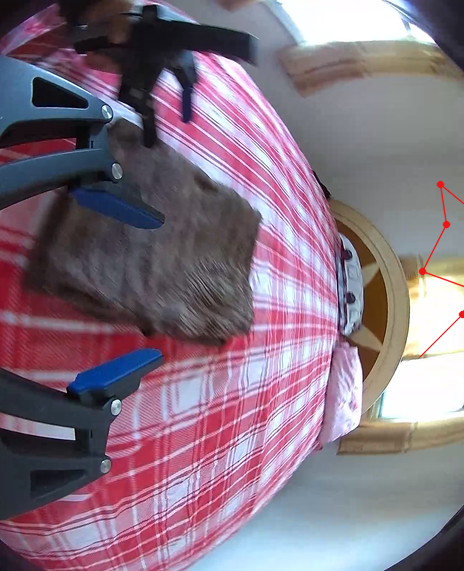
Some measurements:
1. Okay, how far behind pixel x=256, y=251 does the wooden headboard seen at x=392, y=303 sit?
roughly 32.2 in
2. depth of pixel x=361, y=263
roughly 55.9 in
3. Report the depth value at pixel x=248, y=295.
roughly 11.3 in
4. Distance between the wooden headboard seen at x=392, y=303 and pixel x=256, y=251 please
roughly 57.0 in
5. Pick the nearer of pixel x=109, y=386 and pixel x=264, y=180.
pixel x=109, y=386
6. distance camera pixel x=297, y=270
roughly 22.9 in
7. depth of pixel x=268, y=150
roughly 20.0 in
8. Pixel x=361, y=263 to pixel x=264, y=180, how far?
roughly 54.6 in
